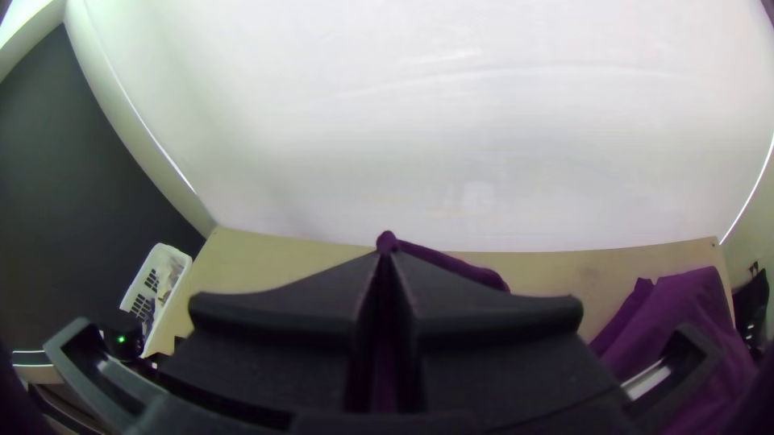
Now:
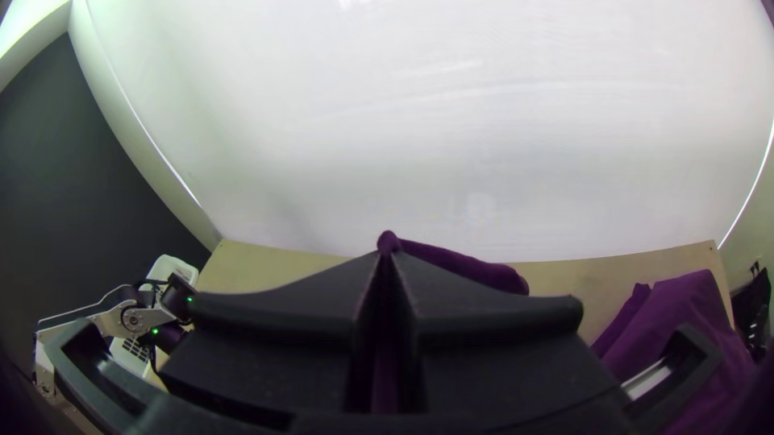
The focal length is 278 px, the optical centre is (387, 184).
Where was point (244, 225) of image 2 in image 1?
[239, 212]
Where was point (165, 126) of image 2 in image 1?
[159, 113]
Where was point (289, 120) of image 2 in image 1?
[283, 104]
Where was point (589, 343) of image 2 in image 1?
[588, 340]
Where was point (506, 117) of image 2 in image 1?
[507, 103]
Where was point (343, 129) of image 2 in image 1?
[339, 113]
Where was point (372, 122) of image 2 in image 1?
[368, 106]
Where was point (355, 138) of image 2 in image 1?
[351, 123]
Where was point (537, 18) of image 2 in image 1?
[541, 3]
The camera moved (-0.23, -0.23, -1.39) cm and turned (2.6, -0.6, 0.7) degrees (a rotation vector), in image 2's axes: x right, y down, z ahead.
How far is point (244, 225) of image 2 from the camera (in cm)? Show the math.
In image 1: (239, 212)
Lens distortion: too large to triangulate
Depth ~ 89.8 cm
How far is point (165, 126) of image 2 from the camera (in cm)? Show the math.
In image 1: (159, 113)
Lens distortion: too large to triangulate
Depth ~ 66.7 cm
